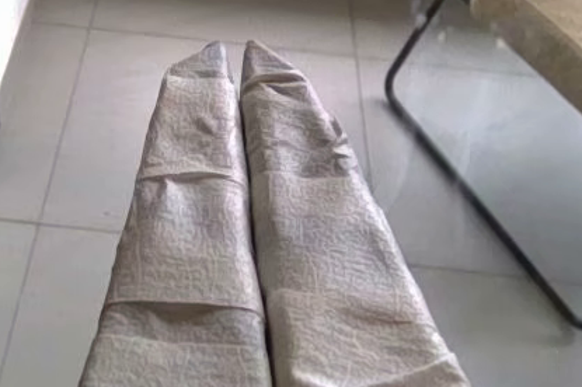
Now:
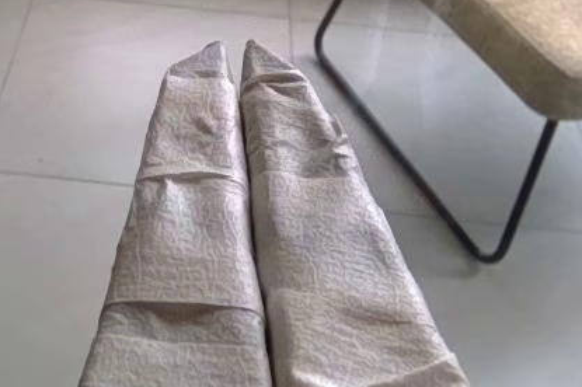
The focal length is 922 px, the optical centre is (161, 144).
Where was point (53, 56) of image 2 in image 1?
[114, 99]
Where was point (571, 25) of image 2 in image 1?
out of view
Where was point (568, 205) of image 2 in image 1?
out of view
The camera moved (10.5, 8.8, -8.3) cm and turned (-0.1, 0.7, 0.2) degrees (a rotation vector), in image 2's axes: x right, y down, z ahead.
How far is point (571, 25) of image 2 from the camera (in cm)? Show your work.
In image 1: out of view, so can't triangulate
Depth by eye ≈ 141.9 cm
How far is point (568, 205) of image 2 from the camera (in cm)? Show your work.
In image 1: out of view, so can't triangulate
Depth by eye ≈ 170.2 cm
